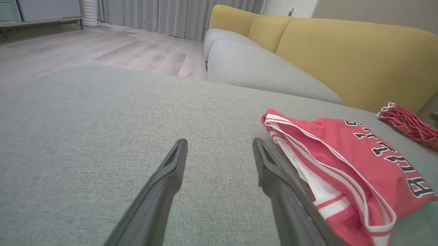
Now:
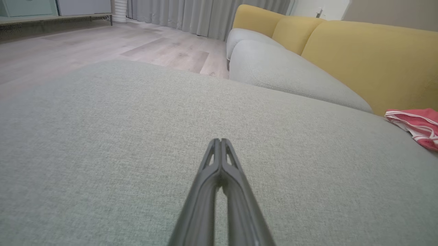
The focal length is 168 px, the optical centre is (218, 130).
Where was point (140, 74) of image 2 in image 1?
[108, 79]
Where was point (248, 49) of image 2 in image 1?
[224, 48]
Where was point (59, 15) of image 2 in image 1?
[23, 21]
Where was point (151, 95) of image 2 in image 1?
[117, 100]
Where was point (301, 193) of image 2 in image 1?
hidden
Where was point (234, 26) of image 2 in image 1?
[211, 27]
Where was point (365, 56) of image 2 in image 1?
[333, 51]
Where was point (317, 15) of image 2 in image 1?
[289, 14]
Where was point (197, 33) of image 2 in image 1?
[174, 35]
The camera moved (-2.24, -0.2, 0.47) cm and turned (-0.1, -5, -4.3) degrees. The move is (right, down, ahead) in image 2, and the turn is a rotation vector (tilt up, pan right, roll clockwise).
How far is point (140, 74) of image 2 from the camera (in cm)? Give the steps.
In image 1: (108, 79)
Lens distortion: small
Without the rotation = (108, 79) rotated by (0.1, 5, 4.3) degrees = (132, 74)
Disparity in x = 132 - 140 = -8 px, too small to triangulate
Estimated depth ≈ 33.2 cm
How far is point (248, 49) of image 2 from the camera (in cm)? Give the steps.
In image 1: (224, 48)
Lens distortion: small
Without the rotation = (224, 48) rotated by (0.1, 5, 4.3) degrees = (245, 48)
Disparity in x = 245 - 248 = -3 px, too small to triangulate
Estimated depth ≈ 107.8 cm
